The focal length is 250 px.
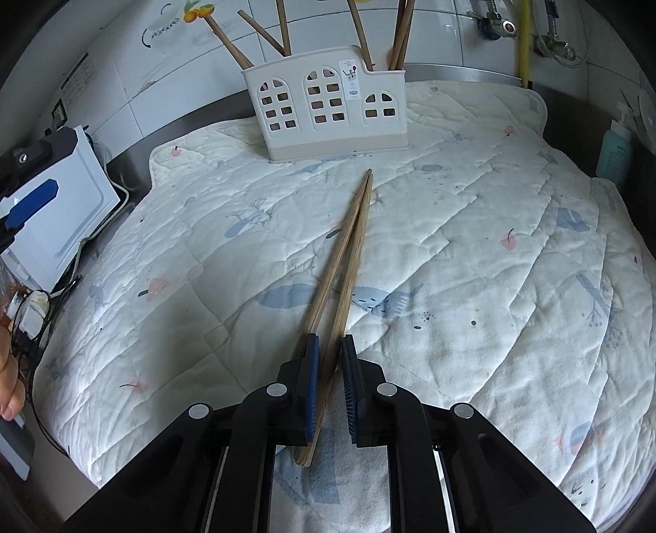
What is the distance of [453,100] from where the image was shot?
0.950 ft

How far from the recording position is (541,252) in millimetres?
136

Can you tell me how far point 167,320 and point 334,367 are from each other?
133 millimetres

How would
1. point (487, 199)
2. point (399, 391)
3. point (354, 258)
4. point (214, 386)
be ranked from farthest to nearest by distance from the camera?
point (487, 199), point (354, 258), point (214, 386), point (399, 391)

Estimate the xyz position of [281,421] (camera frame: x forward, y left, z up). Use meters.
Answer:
(0.068, 0.014, -0.043)

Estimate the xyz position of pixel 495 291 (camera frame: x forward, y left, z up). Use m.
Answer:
(0.127, -0.101, -0.007)

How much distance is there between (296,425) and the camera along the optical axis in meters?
0.066

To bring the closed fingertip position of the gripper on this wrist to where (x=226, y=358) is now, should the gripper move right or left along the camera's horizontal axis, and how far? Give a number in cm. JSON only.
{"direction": "left", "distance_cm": 6.0}

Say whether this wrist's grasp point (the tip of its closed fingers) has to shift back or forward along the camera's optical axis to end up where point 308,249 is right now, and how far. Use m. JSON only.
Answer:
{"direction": "forward", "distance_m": 0.054}

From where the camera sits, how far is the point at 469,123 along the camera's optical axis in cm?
30.9

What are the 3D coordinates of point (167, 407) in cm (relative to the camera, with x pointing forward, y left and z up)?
(11.7, 9.8, -7.9)

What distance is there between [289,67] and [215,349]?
29.5 cm

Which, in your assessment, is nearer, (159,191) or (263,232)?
(263,232)

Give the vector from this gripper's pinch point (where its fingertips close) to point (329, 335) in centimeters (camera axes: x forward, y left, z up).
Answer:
(0.4, 0.0, 0.6)

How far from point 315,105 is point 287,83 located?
4.6 centimetres

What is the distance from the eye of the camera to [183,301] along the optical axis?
0.566 ft

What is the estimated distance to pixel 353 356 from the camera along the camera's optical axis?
0.100 meters

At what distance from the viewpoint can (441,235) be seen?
16.7cm

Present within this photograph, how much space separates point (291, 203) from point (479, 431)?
0.226 m

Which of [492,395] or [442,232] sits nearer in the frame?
[492,395]

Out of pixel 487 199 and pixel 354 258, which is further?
pixel 487 199

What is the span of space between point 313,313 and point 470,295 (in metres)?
0.092

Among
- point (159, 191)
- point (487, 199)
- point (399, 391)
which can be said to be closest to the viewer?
point (399, 391)

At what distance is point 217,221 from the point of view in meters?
0.239

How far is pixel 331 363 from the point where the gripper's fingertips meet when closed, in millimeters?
11

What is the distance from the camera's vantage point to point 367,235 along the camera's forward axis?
179mm

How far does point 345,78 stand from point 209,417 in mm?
316
